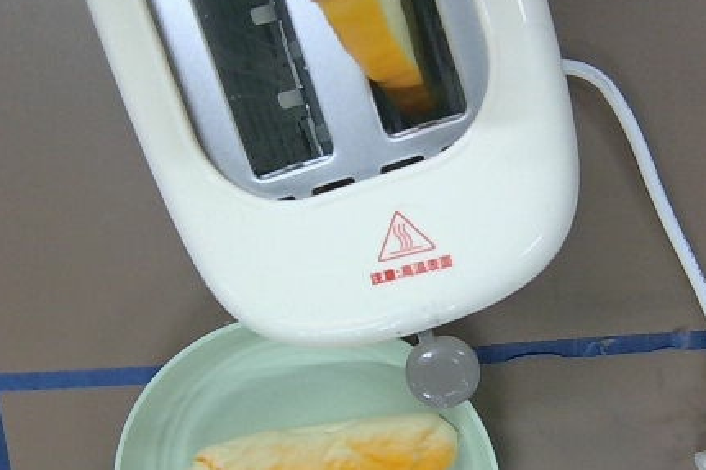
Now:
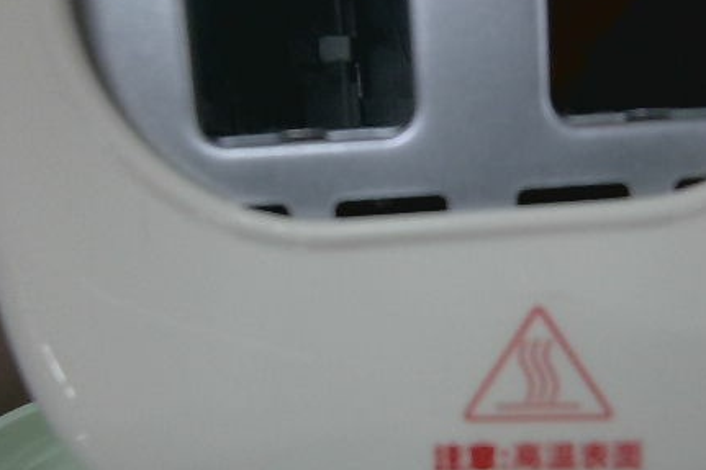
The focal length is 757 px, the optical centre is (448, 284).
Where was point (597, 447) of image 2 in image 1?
[433, 261]
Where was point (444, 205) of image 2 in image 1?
[353, 180]
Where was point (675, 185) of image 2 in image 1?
[441, 150]
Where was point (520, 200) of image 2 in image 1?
[382, 171]
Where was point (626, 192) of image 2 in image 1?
[422, 158]
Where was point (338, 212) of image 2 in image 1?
[313, 193]
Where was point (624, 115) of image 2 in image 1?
[415, 128]
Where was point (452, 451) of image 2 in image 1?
[377, 275]
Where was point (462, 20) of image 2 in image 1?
[343, 106]
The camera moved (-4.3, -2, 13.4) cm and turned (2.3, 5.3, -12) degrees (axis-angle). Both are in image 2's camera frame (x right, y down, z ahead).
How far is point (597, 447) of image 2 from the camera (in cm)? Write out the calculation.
In image 1: (433, 261)
Lens distortion: small
Without the rotation = (433, 261) rotated by (-2.3, -5.3, 12) degrees = (365, 281)
Shift in x = 365 − 597 = -232 px
Pixels from centre = 365 − 448 = -83 px
Depth = (focal length × move right − pixels from centre × move ahead) / shift = (757 × (-4.3) − (-83) × 13.4) / (-232) = (-3255.1 − (-1112.2)) / (-232) = -2142.9 / (-232) = 9.2 cm
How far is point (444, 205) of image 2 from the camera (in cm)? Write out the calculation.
In image 1: (353, 180)
Lens distortion: small
Without the rotation = (353, 180) rotated by (-2.3, -5.3, 12) degrees = (303, 184)
Shift in x = 303 − 444 = -141 px
Pixels from centre = 303 − 448 = -145 px
Depth = (focal length × move right − pixels from centre × move ahead) / shift = (757 × (-4.3) − (-145) × 13.4) / (-141) = (-3255.1 − (-1943)) / (-141) = -1312.1 / (-141) = 9.3 cm
